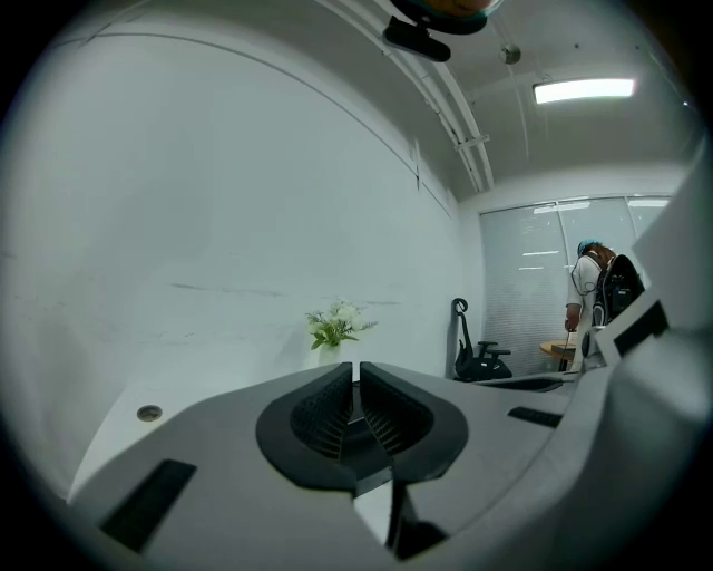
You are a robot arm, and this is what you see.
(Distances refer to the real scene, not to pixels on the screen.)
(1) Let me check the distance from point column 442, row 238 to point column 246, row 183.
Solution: Around 1654 mm
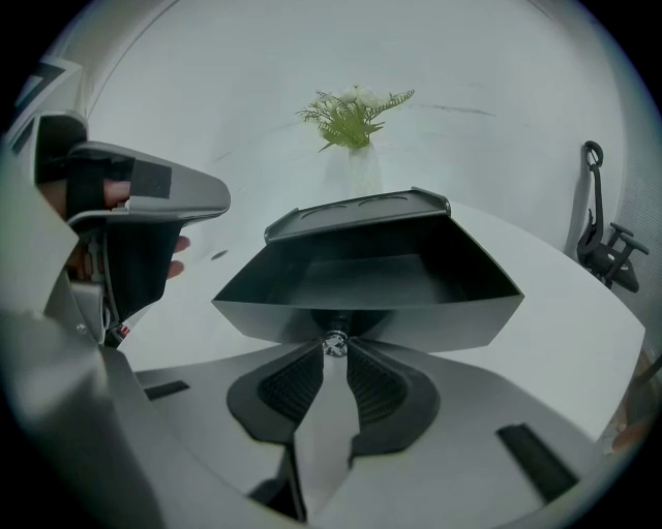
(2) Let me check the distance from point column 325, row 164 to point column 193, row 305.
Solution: Around 479 mm
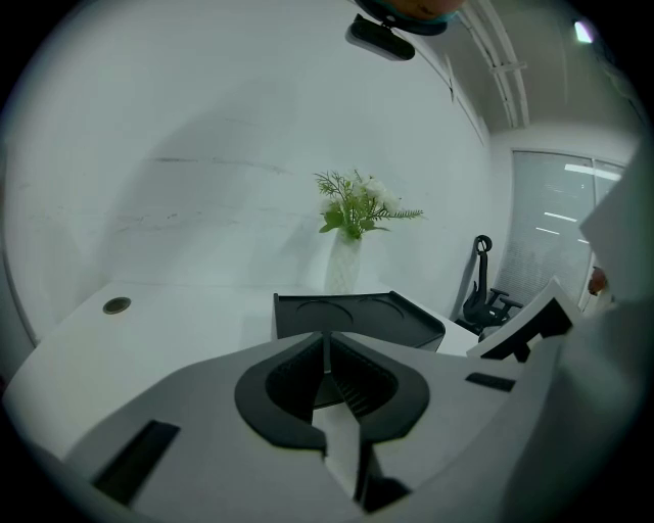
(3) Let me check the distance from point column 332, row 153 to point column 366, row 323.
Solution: Around 415 mm
